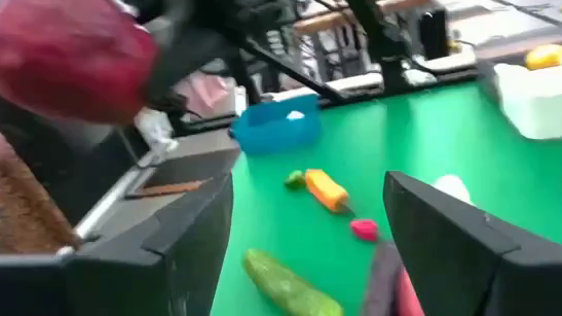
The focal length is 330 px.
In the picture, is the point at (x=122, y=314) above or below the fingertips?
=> below
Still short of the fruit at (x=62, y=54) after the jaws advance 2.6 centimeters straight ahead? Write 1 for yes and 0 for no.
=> 1
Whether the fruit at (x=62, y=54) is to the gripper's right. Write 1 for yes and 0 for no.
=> 0
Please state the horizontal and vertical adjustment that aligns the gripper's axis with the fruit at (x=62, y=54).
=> 10.9 centimeters to the left and 3.5 centimeters up
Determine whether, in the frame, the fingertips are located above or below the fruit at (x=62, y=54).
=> below
